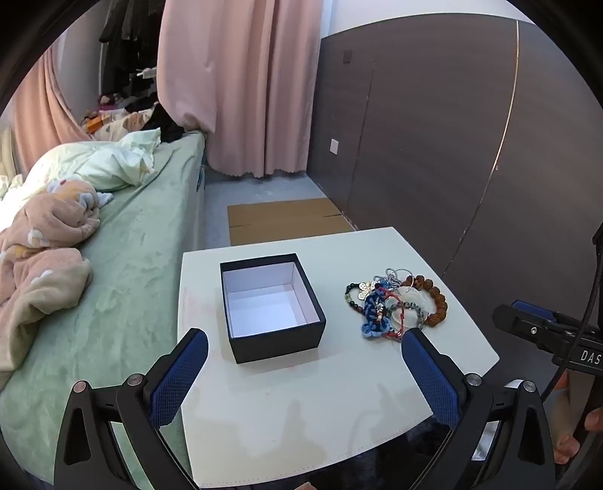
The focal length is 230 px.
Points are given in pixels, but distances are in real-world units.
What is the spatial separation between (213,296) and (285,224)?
38.72 inches

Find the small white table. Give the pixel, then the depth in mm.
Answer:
[301, 406], 213 mm

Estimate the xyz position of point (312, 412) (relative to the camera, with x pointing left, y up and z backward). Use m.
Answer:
(-0.010, -0.159, -0.209)

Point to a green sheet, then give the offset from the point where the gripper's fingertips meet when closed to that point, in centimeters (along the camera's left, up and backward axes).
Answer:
(124, 271), offset (31.4, 1.8, -19.0)

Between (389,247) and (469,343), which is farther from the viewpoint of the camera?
(389,247)

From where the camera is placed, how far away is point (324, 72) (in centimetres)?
119.4

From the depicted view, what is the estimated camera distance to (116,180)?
51.6cm

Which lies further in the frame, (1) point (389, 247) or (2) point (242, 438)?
(1) point (389, 247)

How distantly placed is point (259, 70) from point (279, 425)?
1644mm

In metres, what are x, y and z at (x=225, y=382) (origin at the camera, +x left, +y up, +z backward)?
(0.086, -0.133, -0.223)

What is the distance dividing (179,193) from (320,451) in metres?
0.653

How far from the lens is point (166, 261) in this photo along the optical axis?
360 mm

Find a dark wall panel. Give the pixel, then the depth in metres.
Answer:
(452, 132), 0.560 metres

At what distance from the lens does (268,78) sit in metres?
1.147

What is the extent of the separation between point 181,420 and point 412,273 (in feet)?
1.356

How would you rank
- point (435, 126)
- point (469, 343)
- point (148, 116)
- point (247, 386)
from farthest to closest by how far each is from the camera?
1. point (148, 116)
2. point (435, 126)
3. point (469, 343)
4. point (247, 386)

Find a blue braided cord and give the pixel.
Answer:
[372, 314]

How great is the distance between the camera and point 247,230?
1.192 metres

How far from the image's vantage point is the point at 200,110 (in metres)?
1.106

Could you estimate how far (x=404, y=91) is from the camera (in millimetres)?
685

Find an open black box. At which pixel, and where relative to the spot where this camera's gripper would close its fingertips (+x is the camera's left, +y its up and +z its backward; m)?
(271, 307), offset (0.043, -0.027, -0.181)

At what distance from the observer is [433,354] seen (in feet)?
0.255
